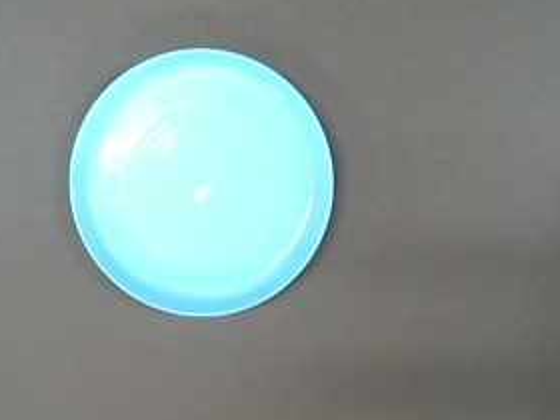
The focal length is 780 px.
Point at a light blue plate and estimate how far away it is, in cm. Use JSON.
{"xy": [199, 177], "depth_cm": 55.3}
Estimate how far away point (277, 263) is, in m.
0.560
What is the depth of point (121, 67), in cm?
54.6
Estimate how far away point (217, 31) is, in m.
0.541
